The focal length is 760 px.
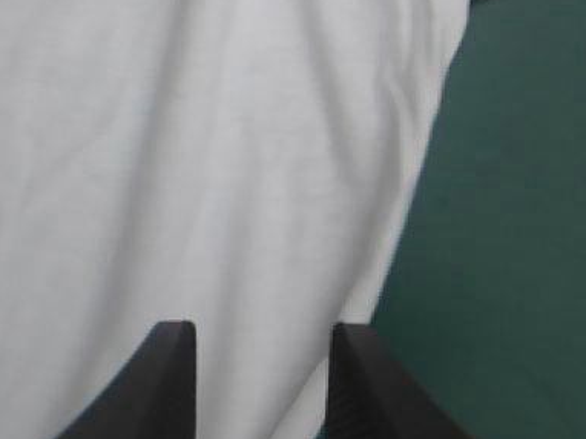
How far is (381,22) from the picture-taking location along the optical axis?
24.9 centimetres

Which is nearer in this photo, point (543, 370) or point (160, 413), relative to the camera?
point (160, 413)

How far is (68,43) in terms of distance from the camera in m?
0.250

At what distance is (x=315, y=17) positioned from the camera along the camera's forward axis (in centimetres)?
25.0

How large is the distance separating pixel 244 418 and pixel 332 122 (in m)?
0.096

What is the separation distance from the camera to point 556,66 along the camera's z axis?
0.249 metres

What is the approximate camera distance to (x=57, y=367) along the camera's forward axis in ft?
0.797

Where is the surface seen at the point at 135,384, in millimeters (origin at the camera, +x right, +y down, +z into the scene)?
(-20, 21, 96)

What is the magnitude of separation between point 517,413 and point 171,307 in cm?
11.3

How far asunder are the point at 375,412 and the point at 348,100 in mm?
165

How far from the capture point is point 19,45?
25.1 cm

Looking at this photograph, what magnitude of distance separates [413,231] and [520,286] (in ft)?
0.122

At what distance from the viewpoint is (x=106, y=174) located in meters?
0.246

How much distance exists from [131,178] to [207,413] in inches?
3.09

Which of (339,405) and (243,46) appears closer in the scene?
(339,405)

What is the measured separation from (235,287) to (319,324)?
0.095ft

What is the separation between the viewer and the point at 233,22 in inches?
9.84

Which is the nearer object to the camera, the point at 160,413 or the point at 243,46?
the point at 160,413

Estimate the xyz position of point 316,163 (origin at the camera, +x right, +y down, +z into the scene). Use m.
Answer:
(0.008, -0.018, 0.240)

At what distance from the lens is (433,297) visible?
0.247 meters

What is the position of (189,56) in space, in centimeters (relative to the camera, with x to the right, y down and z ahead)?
(-3.5, -5.5, 24.9)
